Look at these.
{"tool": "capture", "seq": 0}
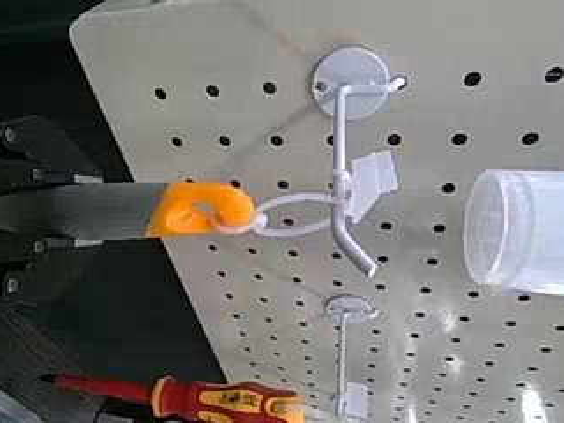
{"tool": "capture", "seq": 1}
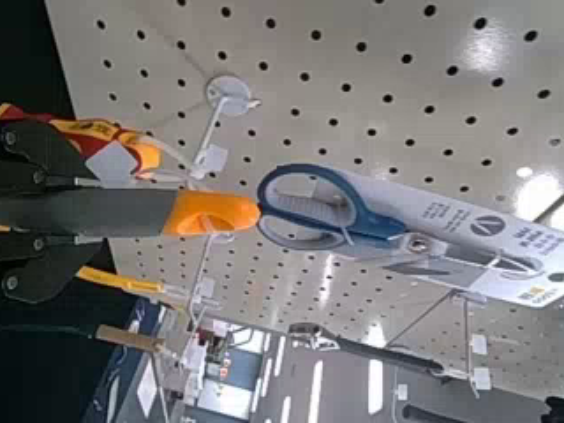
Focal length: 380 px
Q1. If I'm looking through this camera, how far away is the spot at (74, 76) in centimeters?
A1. 29 centimetres

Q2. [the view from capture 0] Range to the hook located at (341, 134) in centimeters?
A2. 14 centimetres

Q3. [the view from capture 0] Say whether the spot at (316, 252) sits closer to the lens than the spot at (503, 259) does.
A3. Nope

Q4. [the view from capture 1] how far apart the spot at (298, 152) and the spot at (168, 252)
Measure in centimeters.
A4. 24 centimetres

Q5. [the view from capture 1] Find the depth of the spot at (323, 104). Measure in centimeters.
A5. 27 centimetres

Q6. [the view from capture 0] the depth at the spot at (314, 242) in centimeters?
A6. 25 centimetres

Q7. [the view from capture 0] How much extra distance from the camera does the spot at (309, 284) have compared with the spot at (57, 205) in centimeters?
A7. 16 centimetres

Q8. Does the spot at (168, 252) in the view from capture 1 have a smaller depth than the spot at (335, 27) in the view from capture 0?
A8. Nope

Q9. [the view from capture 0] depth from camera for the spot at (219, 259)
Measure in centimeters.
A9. 28 centimetres

